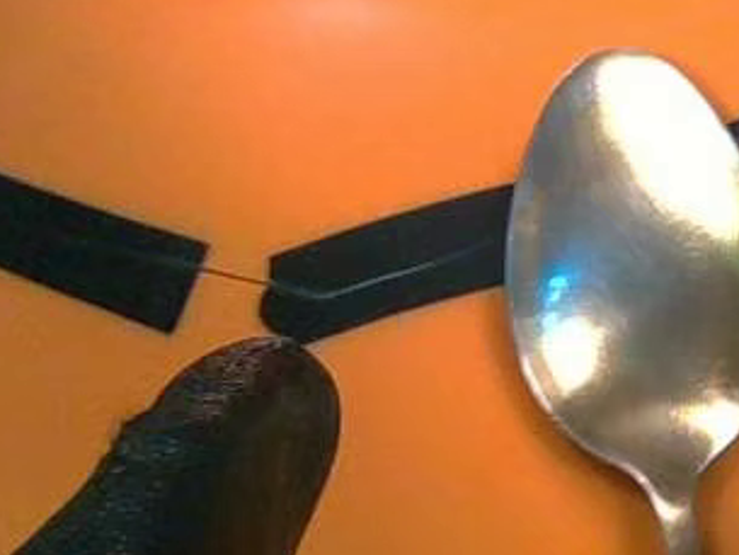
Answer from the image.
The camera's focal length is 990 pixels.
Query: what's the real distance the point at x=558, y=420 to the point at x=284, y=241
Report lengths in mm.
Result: Somewhere around 59 mm.
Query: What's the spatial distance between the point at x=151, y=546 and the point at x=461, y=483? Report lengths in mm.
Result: Best guess: 89 mm.
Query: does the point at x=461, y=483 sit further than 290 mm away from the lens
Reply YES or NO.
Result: NO
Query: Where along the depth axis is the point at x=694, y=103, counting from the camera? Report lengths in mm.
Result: That's 147 mm.
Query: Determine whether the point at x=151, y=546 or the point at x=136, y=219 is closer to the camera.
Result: The nearer one is the point at x=151, y=546.
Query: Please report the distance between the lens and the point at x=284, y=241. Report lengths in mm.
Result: Somewhere near 174 mm.
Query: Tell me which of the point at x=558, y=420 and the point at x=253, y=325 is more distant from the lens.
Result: The point at x=253, y=325.
